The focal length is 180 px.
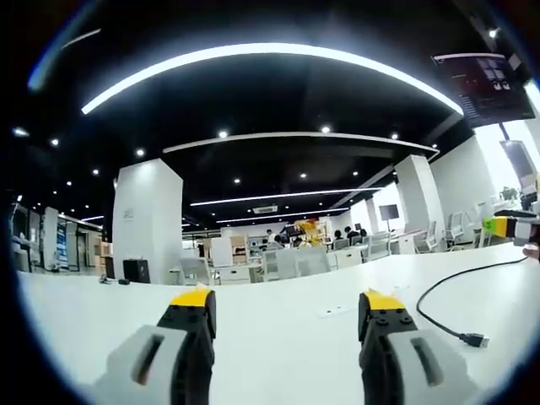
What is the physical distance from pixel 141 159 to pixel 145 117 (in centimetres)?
89.3

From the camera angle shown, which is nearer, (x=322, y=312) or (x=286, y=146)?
(x=322, y=312)

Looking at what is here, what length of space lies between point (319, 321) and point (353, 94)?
9.424ft

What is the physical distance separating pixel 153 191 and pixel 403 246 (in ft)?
13.516

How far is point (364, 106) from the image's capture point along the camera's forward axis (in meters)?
2.417

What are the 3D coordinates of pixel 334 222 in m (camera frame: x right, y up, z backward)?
(1.624, -0.461, -5.565)

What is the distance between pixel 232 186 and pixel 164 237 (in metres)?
2.653

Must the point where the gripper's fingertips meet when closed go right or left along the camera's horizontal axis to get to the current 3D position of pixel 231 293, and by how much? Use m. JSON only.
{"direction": "left", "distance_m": 0.234}

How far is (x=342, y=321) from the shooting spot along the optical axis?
311mm

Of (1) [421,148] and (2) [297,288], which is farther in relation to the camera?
(1) [421,148]

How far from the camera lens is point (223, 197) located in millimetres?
5317

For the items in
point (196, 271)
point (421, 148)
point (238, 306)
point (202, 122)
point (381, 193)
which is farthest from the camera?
point (381, 193)

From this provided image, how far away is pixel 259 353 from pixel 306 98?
9.201ft

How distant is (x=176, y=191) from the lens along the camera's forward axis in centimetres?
300.4

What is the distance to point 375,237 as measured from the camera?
244.6 cm

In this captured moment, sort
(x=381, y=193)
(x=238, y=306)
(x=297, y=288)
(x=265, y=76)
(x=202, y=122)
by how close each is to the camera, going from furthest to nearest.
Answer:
(x=381, y=193) → (x=202, y=122) → (x=265, y=76) → (x=297, y=288) → (x=238, y=306)

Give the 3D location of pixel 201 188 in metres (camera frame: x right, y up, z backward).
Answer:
(-2.294, 0.538, -4.530)

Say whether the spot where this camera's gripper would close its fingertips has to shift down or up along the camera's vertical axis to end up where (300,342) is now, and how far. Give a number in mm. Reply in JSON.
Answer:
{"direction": "down", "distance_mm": 196}

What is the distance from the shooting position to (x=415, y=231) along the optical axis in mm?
3045

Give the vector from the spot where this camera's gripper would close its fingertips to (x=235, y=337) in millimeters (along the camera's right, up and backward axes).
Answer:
(-98, -220, -164)

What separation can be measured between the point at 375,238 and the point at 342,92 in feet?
7.449

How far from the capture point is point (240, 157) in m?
3.517

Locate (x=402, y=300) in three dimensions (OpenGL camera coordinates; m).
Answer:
(0.287, -0.226, -0.319)

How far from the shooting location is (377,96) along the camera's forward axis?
2.148 meters

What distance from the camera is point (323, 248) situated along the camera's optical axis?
1.534 meters

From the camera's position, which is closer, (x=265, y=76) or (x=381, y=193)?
(x=265, y=76)

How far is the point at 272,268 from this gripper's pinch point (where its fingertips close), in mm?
2128
